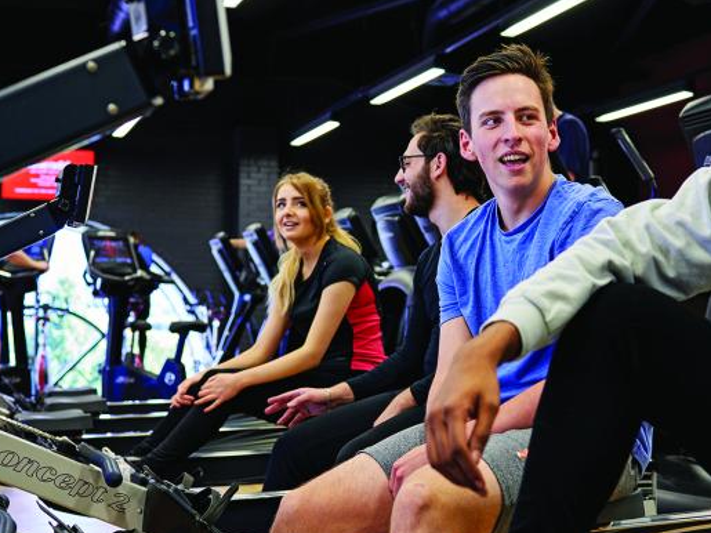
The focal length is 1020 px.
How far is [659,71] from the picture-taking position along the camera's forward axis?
39.0ft

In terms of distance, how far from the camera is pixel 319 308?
11.8ft

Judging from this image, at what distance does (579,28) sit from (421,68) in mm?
2601

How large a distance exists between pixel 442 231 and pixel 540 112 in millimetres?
1019

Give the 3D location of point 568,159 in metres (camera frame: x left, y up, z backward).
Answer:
(-0.58, 0.29, -2.79)

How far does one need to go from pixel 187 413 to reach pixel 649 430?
2.02m

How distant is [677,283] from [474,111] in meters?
0.91

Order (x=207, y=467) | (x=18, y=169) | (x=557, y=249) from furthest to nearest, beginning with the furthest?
(x=207, y=467)
(x=557, y=249)
(x=18, y=169)

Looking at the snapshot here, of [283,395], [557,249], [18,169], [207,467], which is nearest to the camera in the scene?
[18,169]

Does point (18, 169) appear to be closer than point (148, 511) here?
Yes

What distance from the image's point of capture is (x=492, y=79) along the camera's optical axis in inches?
89.0

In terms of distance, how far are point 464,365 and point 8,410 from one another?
3.90 metres

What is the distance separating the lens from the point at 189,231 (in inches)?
489

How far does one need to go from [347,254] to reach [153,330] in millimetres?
8799

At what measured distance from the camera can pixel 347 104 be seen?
11.6 meters

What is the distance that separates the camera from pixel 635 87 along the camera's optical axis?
12279mm

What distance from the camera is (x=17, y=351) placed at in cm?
708

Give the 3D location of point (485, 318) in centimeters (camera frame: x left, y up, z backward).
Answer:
(-28, -11, -222)

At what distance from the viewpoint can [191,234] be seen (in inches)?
489

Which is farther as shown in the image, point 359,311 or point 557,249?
point 359,311

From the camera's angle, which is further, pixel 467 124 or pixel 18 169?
pixel 467 124

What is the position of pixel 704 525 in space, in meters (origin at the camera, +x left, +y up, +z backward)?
(-0.74, -0.55, -2.10)

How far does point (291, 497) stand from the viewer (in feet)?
7.36
